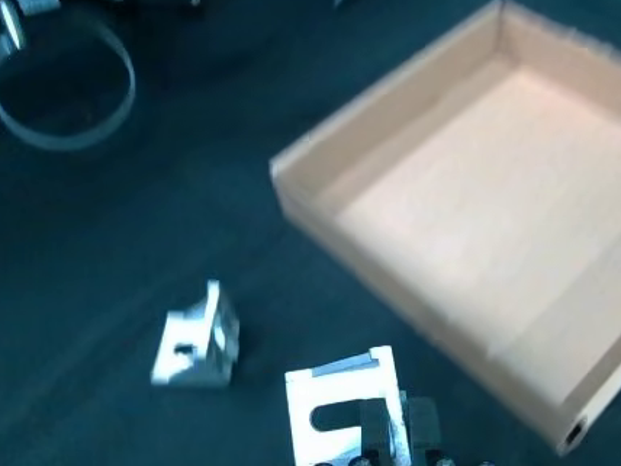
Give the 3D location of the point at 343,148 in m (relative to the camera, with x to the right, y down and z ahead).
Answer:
(0.020, -0.051, 0.341)

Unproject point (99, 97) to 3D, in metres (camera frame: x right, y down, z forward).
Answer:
(-0.155, -0.100, 0.429)

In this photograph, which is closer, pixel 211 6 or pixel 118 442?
pixel 118 442

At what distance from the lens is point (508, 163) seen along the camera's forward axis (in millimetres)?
341

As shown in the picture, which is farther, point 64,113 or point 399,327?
point 64,113

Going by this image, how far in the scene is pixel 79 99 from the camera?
0.432m

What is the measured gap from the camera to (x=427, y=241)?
0.317m

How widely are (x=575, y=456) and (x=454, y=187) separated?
158 mm

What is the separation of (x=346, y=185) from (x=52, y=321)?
7.13 inches

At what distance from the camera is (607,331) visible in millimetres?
272

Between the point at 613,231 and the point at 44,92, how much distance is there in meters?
0.406

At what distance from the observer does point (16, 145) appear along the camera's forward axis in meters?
0.411

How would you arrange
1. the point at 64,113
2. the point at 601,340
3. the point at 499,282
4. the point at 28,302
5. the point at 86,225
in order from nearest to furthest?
the point at 601,340, the point at 499,282, the point at 28,302, the point at 86,225, the point at 64,113

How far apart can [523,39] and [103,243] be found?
0.299 m

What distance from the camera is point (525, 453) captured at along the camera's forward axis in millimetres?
248

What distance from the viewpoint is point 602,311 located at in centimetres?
27.8

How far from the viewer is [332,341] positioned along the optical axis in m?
0.292

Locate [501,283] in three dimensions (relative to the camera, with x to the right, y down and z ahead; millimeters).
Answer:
(101, 27, 296)

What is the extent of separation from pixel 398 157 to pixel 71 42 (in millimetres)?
296

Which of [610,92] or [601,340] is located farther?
[610,92]

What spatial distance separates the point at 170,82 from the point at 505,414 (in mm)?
324

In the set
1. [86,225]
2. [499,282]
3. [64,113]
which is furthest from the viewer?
[64,113]

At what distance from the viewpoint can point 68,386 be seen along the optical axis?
0.984 feet
